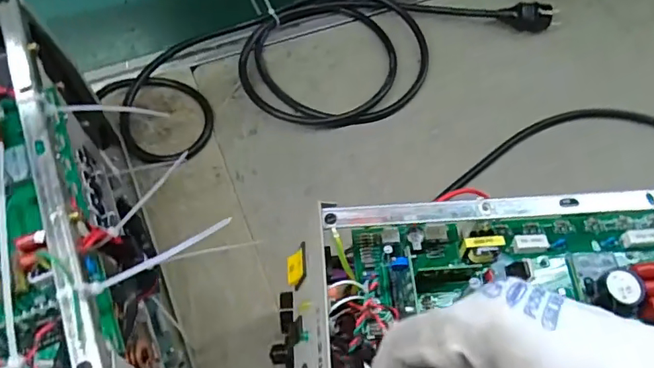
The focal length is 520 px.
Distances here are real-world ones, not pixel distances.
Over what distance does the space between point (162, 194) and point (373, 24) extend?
36.9cm

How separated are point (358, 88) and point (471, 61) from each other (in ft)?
0.542

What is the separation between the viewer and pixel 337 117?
2.169 feet

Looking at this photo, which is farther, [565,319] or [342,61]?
[342,61]

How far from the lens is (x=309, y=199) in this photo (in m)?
0.609

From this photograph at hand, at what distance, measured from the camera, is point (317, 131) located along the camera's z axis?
652 millimetres

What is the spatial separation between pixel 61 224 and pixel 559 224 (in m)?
0.333

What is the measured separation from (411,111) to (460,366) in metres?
0.486

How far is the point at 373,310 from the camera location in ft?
0.952

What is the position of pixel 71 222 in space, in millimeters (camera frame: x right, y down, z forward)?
(-161, 24, 333)

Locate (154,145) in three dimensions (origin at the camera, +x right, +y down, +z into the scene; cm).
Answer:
(-21.1, -4.8, 64.2)

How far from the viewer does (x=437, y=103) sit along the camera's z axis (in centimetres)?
67.4

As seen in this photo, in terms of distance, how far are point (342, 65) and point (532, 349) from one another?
554mm

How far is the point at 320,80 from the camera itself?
69.0 centimetres

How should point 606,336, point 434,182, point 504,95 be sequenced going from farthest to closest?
point 504,95
point 434,182
point 606,336

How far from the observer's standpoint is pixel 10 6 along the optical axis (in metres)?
0.425

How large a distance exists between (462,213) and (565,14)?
55.1 cm

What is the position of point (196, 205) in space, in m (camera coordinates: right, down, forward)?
(-0.149, 0.024, 0.597)

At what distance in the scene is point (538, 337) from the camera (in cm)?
19.7

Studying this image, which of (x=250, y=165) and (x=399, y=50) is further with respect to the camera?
(x=399, y=50)

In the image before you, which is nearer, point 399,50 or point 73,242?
point 73,242

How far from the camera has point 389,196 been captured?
61.5 cm

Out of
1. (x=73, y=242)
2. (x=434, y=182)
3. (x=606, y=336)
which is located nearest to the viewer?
(x=606, y=336)
